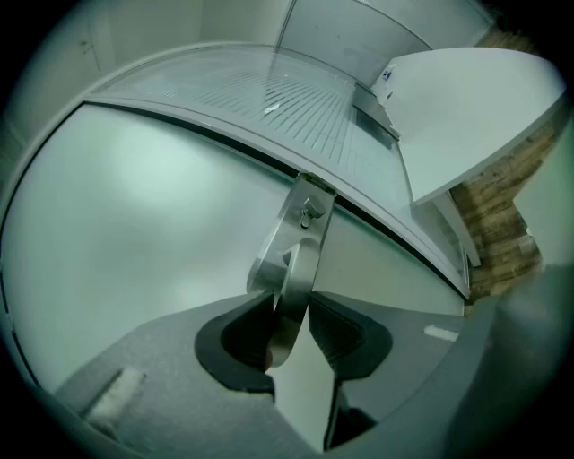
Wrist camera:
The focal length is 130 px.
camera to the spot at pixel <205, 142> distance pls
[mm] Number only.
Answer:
186
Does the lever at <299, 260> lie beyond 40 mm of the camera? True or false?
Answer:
true
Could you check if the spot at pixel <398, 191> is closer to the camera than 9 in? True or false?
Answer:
false
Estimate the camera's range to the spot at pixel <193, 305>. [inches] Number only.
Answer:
5
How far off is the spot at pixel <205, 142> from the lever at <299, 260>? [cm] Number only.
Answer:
24
